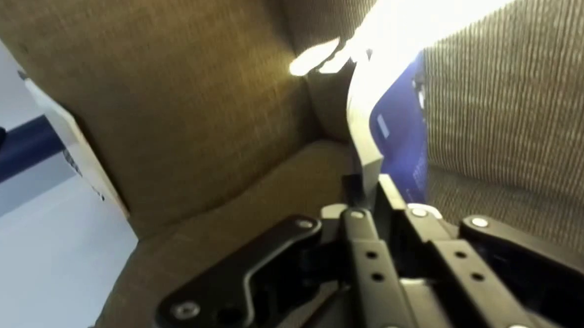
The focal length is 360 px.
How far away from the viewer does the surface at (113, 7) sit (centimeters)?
37.2 centimeters.

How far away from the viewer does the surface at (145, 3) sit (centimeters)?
38.1 centimeters.

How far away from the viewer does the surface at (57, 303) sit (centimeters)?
133.7 centimeters.

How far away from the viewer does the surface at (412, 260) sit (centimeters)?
12.4 centimeters.

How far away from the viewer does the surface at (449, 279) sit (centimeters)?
8.9 centimeters.

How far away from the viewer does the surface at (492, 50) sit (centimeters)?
27.9 centimeters.

